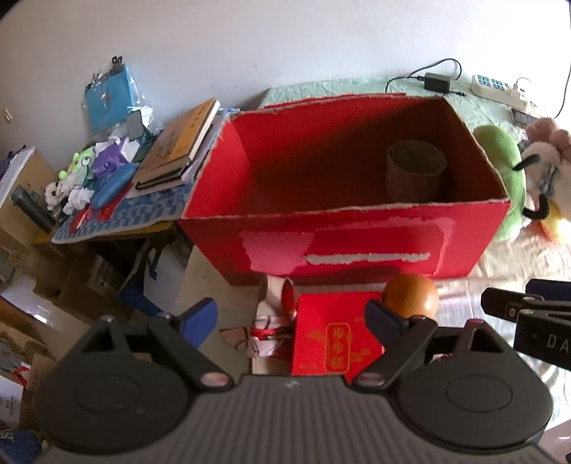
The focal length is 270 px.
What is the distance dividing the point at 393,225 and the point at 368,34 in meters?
0.583

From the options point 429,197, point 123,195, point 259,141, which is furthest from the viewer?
point 123,195

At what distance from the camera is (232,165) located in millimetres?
327

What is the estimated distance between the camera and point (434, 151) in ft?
1.006

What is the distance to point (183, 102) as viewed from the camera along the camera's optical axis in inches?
27.63

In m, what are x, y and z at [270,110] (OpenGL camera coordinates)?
(-0.030, 0.160, -0.309)

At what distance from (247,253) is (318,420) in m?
0.208

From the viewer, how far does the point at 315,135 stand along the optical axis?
13.23 inches

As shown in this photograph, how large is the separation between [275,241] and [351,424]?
18.6 cm

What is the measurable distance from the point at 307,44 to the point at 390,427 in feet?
2.376

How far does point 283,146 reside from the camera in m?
0.356

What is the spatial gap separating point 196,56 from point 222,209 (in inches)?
22.61

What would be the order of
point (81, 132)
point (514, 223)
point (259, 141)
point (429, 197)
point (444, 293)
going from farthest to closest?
point (81, 132), point (259, 141), point (429, 197), point (444, 293), point (514, 223)

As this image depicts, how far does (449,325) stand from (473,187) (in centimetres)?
14.4

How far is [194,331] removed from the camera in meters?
0.104

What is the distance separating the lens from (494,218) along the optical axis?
176 mm

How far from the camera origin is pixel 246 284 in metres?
0.305

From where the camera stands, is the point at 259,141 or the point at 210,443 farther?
the point at 259,141

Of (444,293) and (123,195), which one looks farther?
(123,195)

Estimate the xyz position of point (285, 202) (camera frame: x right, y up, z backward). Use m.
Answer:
(-0.012, 0.048, -0.370)

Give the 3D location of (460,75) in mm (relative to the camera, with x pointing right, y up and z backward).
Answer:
(452, 440, -519)

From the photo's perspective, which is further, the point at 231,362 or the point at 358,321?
the point at 231,362

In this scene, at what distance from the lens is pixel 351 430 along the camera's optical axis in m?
0.042
